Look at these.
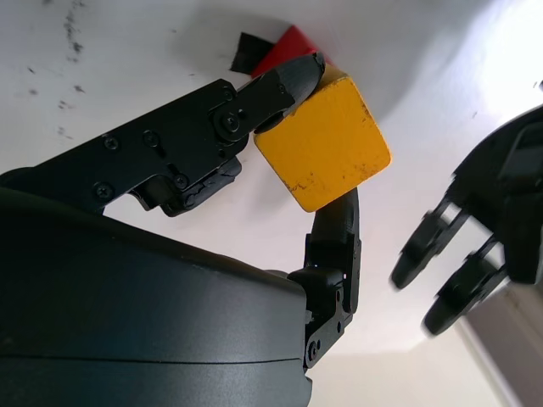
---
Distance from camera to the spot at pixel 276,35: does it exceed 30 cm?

Nope

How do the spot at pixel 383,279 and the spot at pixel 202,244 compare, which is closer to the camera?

The spot at pixel 202,244

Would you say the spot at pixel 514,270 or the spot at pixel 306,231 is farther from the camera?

The spot at pixel 306,231

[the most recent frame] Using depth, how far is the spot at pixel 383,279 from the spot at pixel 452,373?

Roughly 56.0 cm

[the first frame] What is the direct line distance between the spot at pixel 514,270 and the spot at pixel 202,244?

Roughly 30.1 cm

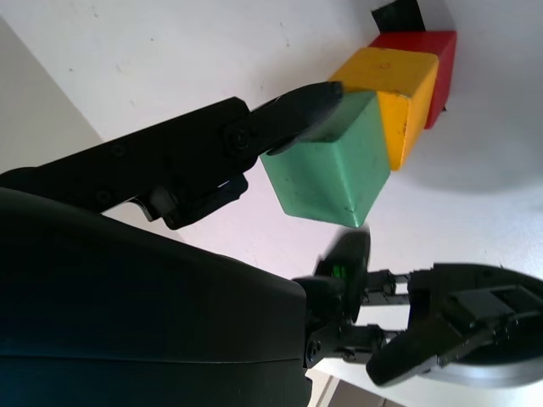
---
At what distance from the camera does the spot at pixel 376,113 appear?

Roughly 16.6 cm

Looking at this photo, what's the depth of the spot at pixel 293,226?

Roughly 46.5 cm

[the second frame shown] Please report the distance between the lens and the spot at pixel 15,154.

Roughly 55.6 cm

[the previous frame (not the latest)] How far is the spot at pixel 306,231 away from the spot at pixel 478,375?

Roughly 84.1 cm

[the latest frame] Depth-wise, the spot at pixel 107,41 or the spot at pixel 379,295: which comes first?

The spot at pixel 379,295

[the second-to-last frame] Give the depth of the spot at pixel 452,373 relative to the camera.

Roughly 87.8 cm

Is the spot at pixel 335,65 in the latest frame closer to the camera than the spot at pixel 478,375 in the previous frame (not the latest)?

Yep

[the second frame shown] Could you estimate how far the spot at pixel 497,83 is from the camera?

Roughly 21.8 cm

